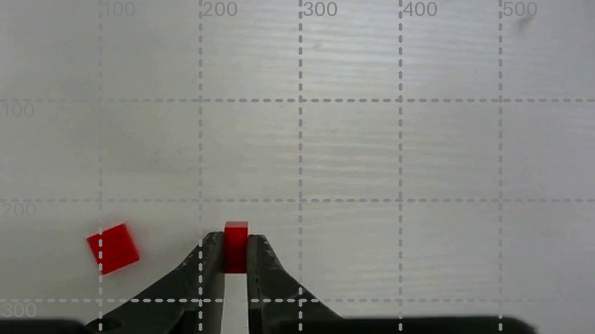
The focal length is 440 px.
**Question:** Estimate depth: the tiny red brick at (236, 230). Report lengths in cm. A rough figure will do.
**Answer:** 15

